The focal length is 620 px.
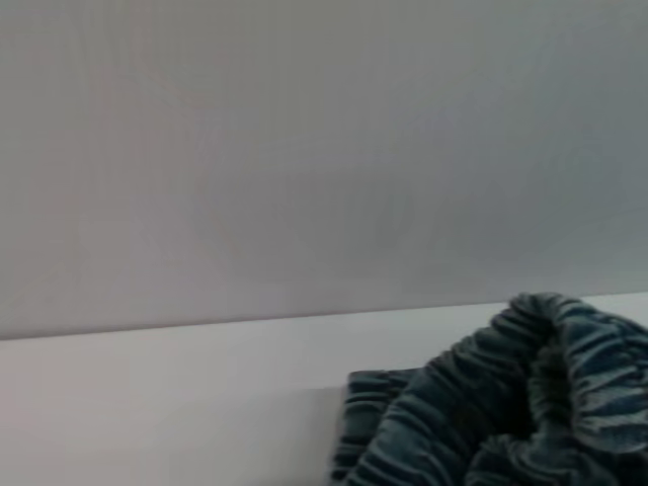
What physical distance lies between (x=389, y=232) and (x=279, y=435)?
4.13 inches

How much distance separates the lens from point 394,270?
0.306 meters

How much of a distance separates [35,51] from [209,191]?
81 mm

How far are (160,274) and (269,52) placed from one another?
12.1cm

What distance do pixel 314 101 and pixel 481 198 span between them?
0.094 meters

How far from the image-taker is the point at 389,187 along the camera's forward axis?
26.8 cm

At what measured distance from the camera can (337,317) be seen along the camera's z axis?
325mm

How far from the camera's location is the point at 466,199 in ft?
0.916

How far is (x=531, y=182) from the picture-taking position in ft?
0.910

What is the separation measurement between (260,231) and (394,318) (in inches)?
3.71

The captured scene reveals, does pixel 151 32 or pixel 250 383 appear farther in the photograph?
pixel 250 383

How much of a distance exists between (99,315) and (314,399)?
11.2 centimetres

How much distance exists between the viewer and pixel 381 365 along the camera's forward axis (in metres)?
0.304

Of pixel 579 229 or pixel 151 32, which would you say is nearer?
pixel 151 32

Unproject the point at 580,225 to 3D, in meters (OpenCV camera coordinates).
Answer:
(0.128, -0.011, 0.301)

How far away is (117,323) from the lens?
0.308 m

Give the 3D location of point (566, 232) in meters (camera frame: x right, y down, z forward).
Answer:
(0.122, -0.007, 0.303)

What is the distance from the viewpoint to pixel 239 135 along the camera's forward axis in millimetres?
240

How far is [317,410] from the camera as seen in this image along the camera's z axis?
286 mm

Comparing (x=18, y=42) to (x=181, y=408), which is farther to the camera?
(x=181, y=408)

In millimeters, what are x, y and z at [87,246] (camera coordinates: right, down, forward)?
(-100, 0, 270)
